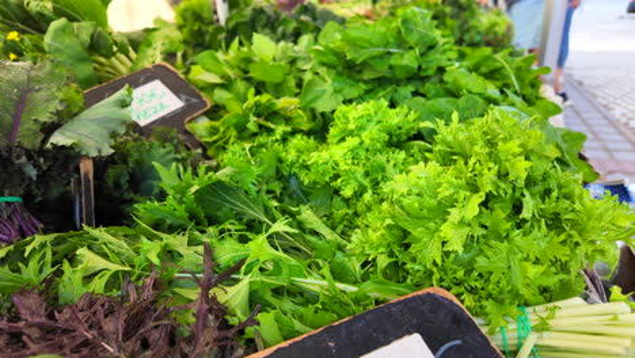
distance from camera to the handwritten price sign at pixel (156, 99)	93.5 cm
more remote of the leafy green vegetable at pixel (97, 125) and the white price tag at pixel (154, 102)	the white price tag
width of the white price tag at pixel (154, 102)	7.9 cm
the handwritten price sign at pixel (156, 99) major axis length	20.5 cm
